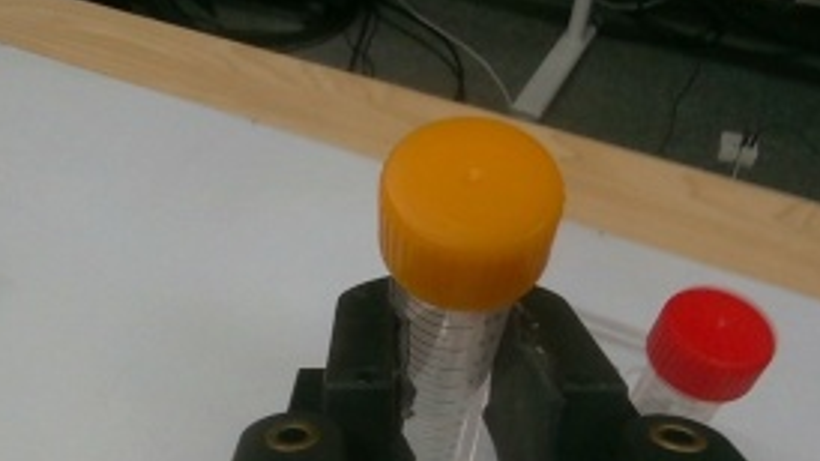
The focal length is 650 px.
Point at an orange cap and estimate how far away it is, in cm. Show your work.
Position in the image: (471, 214)
Edge pixels: (457, 311), (481, 117)
Size in pixels = √((481 - 457)² + (311 - 117)²) = 195 px
Physical size ≈ 1.8 cm
Distance = focal length · physical size / size in pixels = 650 · 1.8 / 195 = 6.0 cm
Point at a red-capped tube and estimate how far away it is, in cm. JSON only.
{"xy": [710, 345], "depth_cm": 11.9}
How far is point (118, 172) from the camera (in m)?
0.345
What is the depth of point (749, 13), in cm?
170.4
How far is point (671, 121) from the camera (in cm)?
141.8
